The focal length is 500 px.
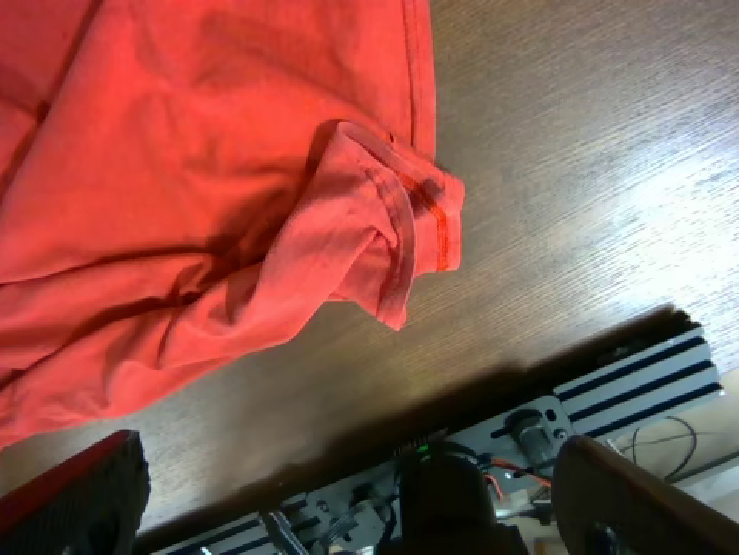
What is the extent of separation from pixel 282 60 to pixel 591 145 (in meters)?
0.193

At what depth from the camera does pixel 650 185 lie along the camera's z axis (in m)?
0.317

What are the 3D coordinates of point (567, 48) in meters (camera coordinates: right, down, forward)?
(0.113, -0.131, 0.289)

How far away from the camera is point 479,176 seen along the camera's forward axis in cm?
31.5

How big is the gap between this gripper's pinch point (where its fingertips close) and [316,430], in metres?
0.307

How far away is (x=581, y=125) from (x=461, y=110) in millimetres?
73

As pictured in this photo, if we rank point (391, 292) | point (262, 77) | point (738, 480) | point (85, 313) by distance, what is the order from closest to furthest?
point (262, 77), point (391, 292), point (85, 313), point (738, 480)

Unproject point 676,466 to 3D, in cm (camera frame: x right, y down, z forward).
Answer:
(83.5, 51.4, 138.3)

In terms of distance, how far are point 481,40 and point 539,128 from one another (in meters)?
0.062

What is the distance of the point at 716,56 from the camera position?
29.0 cm

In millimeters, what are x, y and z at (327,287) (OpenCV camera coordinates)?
(-27, 6, 320)

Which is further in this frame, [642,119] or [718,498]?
[718,498]

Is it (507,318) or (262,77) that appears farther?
(507,318)

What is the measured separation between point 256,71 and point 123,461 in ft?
0.858

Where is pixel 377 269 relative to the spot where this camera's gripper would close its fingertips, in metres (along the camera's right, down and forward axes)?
(0.009, -0.040, 0.231)

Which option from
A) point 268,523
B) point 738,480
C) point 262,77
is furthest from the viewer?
point 738,480

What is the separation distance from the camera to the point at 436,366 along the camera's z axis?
1.197ft

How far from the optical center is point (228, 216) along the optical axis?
12.82 inches

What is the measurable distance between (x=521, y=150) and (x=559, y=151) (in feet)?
0.077

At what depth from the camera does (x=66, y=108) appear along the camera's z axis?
301 mm

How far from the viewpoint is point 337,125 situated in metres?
0.300

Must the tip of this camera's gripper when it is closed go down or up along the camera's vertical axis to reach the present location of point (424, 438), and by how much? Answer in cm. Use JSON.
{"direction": "down", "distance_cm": 8.2}

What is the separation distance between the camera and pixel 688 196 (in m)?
0.319

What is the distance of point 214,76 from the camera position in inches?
11.60

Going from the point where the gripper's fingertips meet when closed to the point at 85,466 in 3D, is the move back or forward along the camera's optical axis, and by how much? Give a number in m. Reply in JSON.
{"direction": "back", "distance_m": 0.021}

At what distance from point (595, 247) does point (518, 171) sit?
0.074 meters
